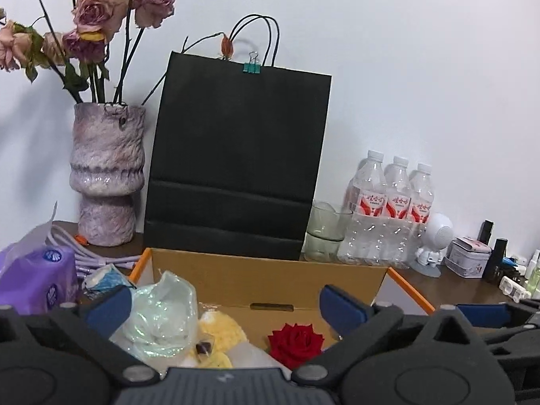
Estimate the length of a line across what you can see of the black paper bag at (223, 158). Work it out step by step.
Actual size ~ 25.3 cm
Endpoints: (152, 148), (318, 173)
Size in pixels = sqrt((318 - 152)**2 + (173 - 148)**2) = 168 px
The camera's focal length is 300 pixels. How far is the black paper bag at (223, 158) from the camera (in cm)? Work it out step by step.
Depth = focal length * actual size / size in pixels = 300 * 25.3 / 168 = 45.2 cm
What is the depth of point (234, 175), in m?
0.443
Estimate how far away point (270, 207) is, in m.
0.453
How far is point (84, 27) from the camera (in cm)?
28.7
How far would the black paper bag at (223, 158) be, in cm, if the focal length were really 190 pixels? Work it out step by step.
Depth = focal length * actual size / size in pixels = 190 * 25.3 / 168 = 28.6 cm
